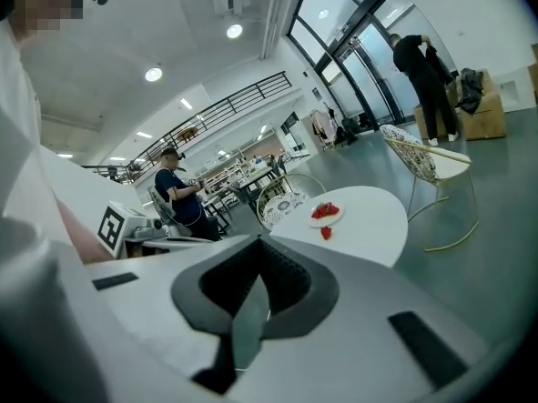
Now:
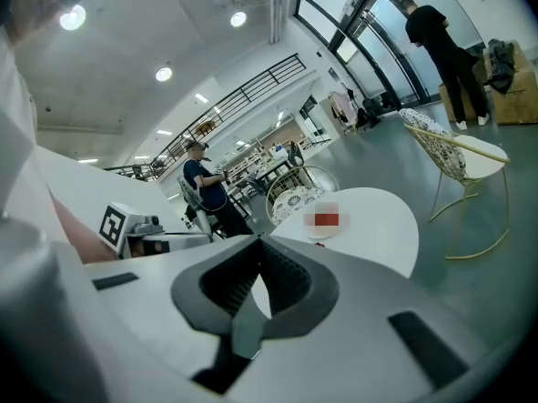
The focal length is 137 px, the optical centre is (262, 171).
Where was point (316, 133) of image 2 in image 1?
[295, 148]
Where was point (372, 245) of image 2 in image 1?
[371, 223]
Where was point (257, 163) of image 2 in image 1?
[237, 173]
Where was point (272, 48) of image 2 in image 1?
[261, 64]
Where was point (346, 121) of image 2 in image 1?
[325, 138]
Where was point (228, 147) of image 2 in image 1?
[210, 156]
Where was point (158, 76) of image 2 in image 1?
[148, 76]
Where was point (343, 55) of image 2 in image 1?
[327, 77]
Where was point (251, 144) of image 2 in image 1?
[233, 154]
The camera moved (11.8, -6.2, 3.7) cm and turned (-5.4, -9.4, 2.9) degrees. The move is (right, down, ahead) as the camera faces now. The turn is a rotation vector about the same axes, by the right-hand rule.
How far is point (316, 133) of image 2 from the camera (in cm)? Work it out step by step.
Same point in image 1: (295, 148)
Lens distortion: small
With the camera's turn undone = (295, 148) rotated by (5.4, 9.4, -2.9) degrees = (319, 130)
Parallax in x = 319 - 316 = 3 px, too small to triangulate
Depth ≈ 548.3 cm
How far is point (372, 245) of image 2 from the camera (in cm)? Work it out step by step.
Same point in image 1: (371, 223)
Lens distortion: too large to triangulate
Depth ≈ 23.5 cm
